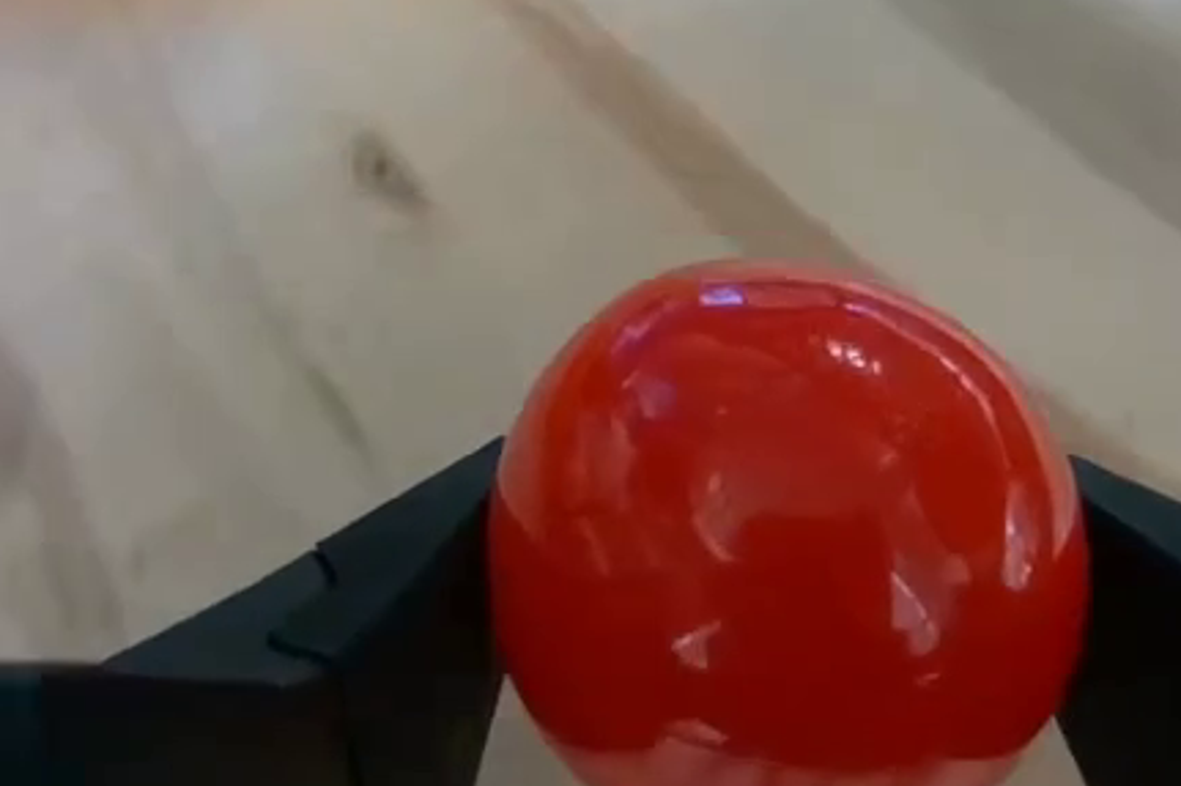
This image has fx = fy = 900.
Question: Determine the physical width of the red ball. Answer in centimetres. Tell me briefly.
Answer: Maybe 5.2 cm.

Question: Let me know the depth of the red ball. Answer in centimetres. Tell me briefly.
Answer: 7.0 cm, roughly.

